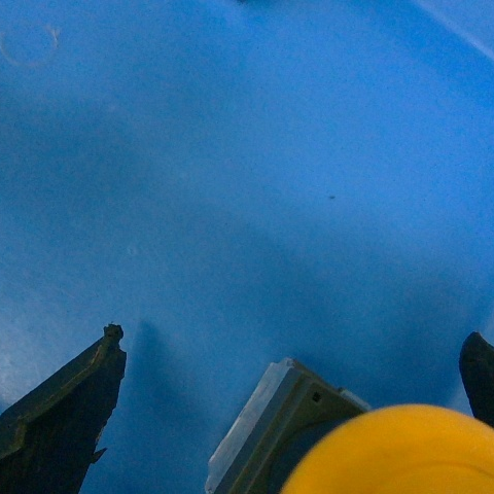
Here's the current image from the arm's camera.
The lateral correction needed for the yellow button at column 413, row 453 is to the right.
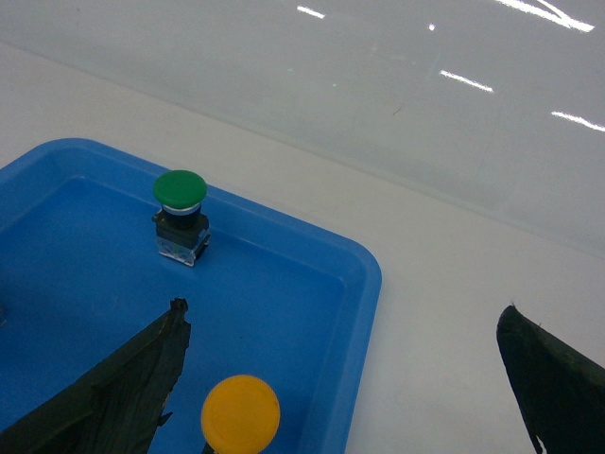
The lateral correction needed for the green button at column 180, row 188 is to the left.
